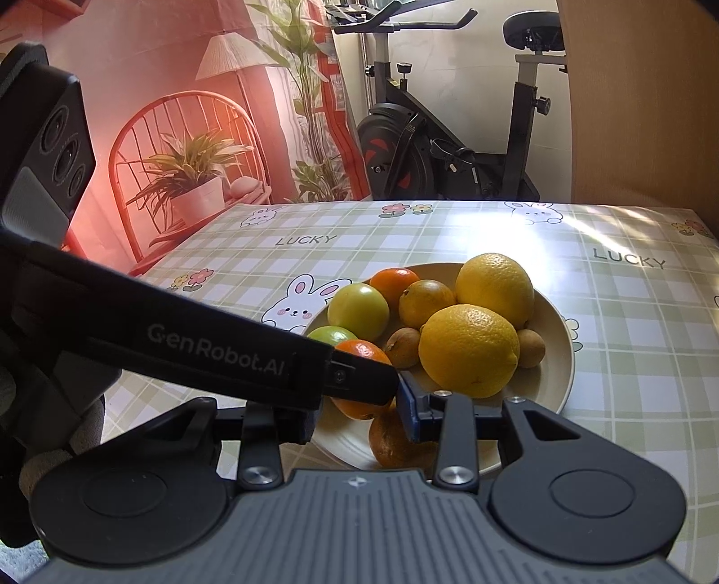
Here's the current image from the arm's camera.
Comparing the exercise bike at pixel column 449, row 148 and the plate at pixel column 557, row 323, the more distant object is the exercise bike.
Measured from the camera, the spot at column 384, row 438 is 0.121 m away.
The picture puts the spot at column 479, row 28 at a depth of 0.884 m.
